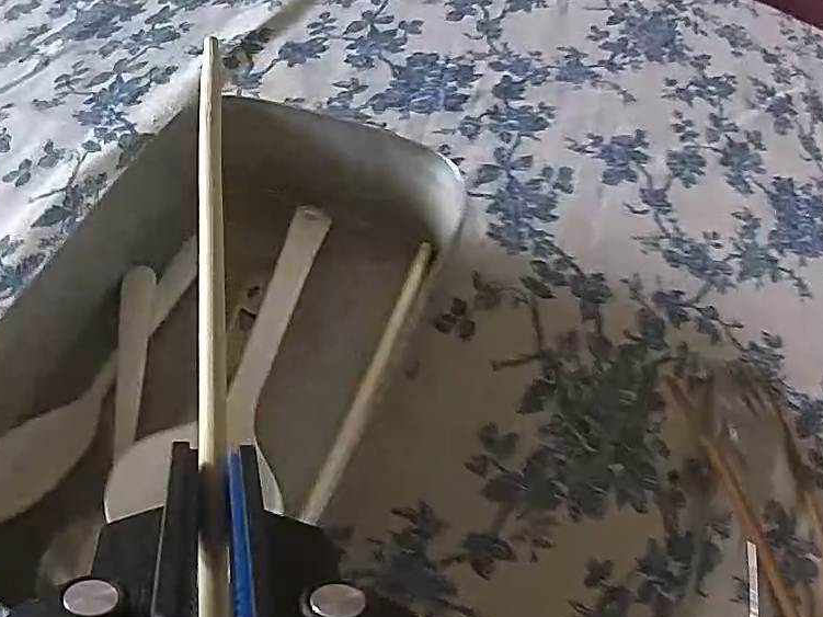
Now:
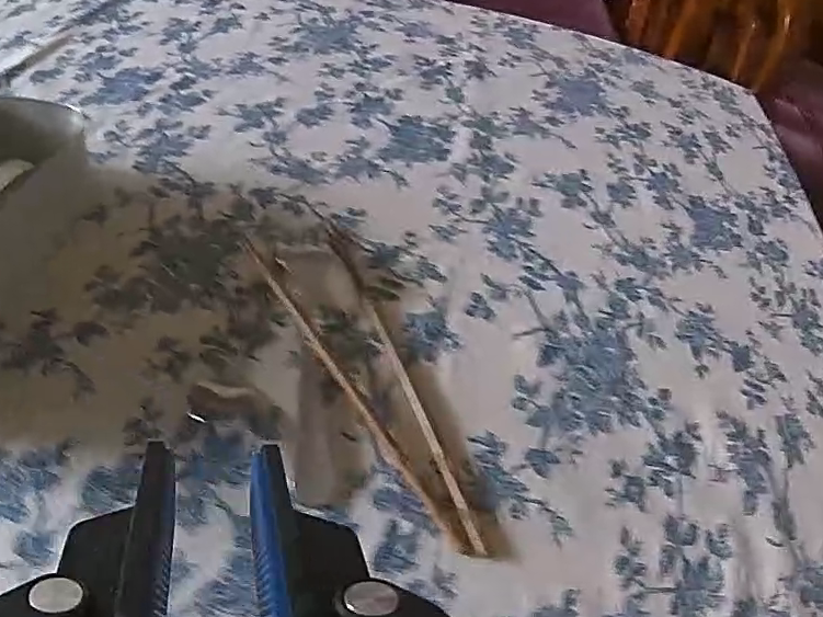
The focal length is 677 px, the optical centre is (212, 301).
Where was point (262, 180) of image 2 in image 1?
[662, 276]
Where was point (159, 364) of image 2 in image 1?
[590, 609]
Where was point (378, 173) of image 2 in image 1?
[779, 274]
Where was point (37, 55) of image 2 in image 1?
[281, 18]
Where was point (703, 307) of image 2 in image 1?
out of view
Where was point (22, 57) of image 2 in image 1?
[259, 19]
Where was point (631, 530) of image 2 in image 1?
out of view
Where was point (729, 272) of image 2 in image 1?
out of view
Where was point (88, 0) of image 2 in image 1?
out of view
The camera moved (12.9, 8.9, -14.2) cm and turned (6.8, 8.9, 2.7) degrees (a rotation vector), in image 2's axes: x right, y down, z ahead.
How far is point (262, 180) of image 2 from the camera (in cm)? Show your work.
In image 1: (662, 276)
Lens distortion: too large to triangulate
Depth ≈ 42.6 cm
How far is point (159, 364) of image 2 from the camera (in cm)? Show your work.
In image 1: (590, 609)
Lens distortion: too large to triangulate
Depth ≈ 33.0 cm
